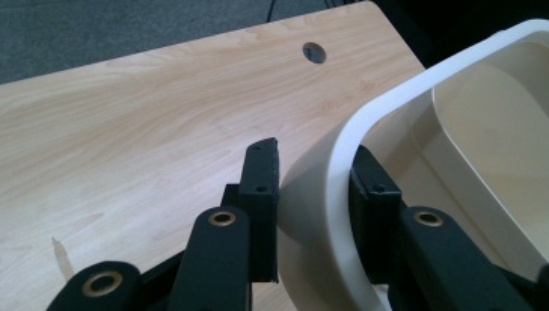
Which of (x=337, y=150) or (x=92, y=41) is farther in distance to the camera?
(x=92, y=41)

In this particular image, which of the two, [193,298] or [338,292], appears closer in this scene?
[193,298]

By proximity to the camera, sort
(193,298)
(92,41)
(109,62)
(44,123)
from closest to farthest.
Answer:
(193,298) < (44,123) < (109,62) < (92,41)

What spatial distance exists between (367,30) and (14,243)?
676 mm

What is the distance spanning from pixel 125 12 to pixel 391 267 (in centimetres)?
137.9

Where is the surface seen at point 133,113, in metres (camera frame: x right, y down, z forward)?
(-0.186, -0.055, 0.431)

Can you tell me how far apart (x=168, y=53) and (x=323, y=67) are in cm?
27.1

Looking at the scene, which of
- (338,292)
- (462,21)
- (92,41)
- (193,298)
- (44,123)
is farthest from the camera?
(462,21)

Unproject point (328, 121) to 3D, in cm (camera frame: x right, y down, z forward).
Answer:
(9.0, -5.7, 54.7)

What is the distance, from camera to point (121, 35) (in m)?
1.155

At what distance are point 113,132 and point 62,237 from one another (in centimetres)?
13.5

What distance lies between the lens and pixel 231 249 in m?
0.063

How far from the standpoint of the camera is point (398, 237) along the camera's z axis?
73 mm

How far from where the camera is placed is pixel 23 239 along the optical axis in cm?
33.7

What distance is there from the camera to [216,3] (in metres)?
1.375

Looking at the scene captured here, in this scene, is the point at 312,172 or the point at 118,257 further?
the point at 118,257

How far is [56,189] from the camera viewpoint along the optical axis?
365 mm

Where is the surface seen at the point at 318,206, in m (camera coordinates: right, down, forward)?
(0.011, 0.013, 0.082)

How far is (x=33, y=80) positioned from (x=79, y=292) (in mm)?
452

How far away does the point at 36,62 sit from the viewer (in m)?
1.013

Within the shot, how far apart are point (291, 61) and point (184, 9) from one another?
0.933 m

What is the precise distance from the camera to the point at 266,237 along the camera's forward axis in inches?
3.13

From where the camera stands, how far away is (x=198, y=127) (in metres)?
0.457
